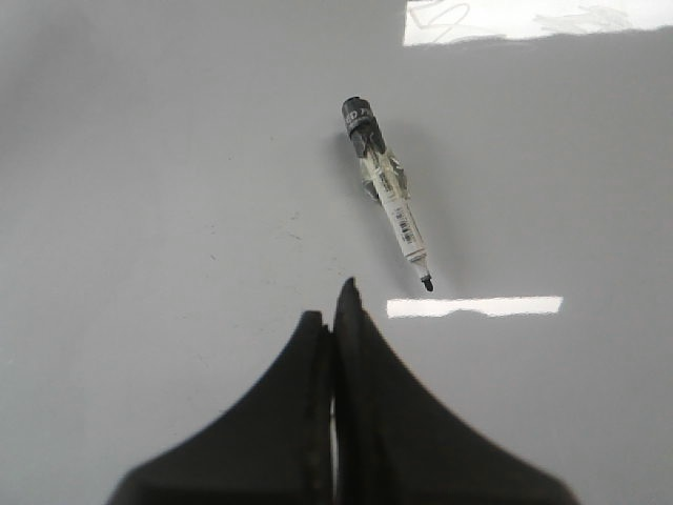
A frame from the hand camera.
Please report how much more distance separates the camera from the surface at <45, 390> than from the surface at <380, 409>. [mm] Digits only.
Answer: 256
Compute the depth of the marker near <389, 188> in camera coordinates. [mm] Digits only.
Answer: 337
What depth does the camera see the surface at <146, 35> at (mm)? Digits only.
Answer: 386
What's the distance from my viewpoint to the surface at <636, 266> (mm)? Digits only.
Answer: 343
